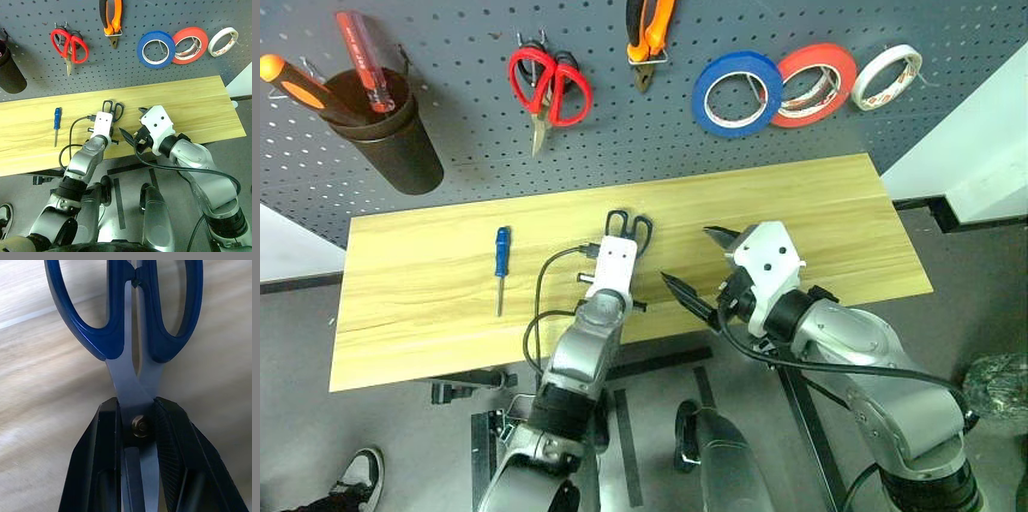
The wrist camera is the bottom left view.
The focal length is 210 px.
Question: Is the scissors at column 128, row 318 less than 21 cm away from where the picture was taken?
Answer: Yes

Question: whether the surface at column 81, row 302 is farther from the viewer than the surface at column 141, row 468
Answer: Yes

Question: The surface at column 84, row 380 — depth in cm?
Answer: Approximately 11.3 cm

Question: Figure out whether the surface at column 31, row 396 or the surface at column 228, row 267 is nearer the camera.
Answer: The surface at column 31, row 396

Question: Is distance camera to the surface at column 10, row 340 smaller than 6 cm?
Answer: No

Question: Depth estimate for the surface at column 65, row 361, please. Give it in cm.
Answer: Approximately 11.6 cm

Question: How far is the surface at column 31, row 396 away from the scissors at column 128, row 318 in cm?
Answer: Approximately 6.7 cm

